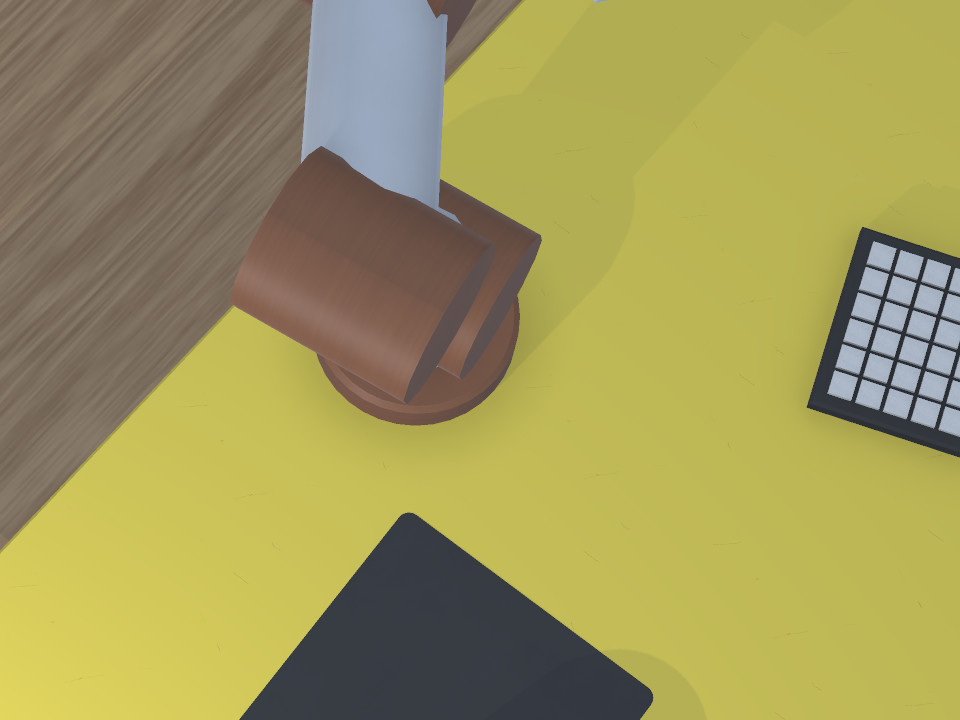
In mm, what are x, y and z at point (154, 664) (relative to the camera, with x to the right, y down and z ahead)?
(-206, 193, 1974)

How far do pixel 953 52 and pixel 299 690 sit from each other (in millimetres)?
628

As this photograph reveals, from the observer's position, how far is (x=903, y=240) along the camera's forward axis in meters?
2.078

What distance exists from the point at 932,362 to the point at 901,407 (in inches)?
1.50

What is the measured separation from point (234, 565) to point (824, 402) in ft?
1.307

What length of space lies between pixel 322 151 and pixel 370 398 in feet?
1.024

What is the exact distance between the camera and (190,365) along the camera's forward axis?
203.5cm

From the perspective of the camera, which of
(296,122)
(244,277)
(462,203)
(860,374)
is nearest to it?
(244,277)

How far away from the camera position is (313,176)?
5.574ft

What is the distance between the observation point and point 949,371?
204.8 centimetres

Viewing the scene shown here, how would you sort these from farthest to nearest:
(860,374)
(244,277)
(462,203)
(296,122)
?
1. (296,122)
2. (860,374)
3. (462,203)
4. (244,277)

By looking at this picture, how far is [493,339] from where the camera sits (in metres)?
2.016

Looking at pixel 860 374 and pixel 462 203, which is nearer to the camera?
pixel 462 203

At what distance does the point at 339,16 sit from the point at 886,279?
47.2 cm

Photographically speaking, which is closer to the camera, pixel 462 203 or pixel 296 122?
pixel 462 203

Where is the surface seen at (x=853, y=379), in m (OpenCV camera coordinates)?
(0.244, 0.013, 2.042)

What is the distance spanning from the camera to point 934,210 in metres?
2.100

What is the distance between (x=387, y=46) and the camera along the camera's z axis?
1764 mm

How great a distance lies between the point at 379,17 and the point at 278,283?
0.593 ft

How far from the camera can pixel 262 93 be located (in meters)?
2.930

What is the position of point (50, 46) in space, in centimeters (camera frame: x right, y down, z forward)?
(-40.3, -29.4, 293.1)

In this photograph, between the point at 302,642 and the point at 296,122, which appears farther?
the point at 296,122

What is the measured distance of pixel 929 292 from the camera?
2064 millimetres
